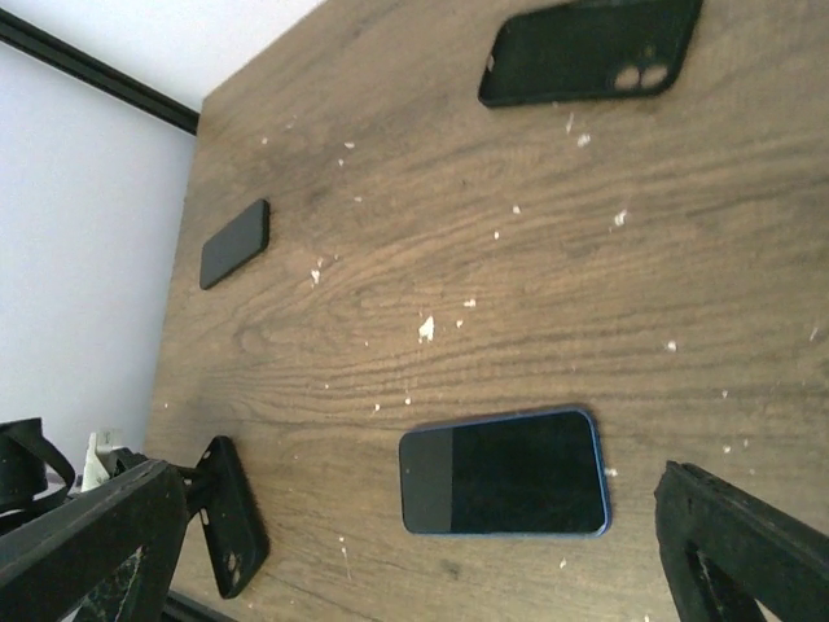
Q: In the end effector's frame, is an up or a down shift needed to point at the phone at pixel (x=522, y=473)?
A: You'd move down.
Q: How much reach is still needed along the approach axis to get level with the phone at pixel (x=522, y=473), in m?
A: 0.167 m in the pointing direction.
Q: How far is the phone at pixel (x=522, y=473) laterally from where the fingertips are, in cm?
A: About 6.4 cm right, I think.
